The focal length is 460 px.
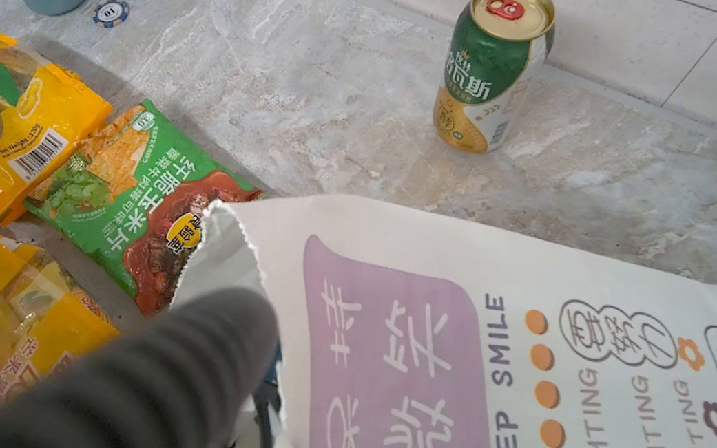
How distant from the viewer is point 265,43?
18.39 inches

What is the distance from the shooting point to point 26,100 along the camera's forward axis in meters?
0.365

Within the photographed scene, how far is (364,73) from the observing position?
1.481 ft

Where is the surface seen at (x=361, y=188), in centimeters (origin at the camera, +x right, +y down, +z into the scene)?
(-0.1, -2.7, 39.4)

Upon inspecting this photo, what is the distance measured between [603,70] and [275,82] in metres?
0.310

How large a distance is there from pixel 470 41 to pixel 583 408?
0.759 ft

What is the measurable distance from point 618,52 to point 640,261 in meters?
0.187

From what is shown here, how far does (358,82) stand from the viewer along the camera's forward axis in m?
0.447

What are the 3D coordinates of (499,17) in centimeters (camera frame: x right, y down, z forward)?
(9.0, -12.8, 32.4)

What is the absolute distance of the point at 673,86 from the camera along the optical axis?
449 millimetres

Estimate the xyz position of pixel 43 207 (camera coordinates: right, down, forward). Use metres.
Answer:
(-0.253, -0.012, 0.340)

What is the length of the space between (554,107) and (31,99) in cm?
45.8

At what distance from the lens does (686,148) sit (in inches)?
16.63

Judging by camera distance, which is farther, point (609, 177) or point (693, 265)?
point (609, 177)

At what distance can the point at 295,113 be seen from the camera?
0.428 metres

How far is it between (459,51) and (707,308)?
201 millimetres

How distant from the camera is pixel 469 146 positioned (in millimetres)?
399

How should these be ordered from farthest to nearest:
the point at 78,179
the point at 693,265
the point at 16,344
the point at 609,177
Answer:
the point at 609,177 → the point at 693,265 → the point at 78,179 → the point at 16,344

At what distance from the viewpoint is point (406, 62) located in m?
0.459

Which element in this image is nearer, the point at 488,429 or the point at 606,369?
the point at 488,429

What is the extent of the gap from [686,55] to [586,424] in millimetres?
371

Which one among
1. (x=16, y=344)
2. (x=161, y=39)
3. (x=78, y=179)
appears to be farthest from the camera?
(x=161, y=39)
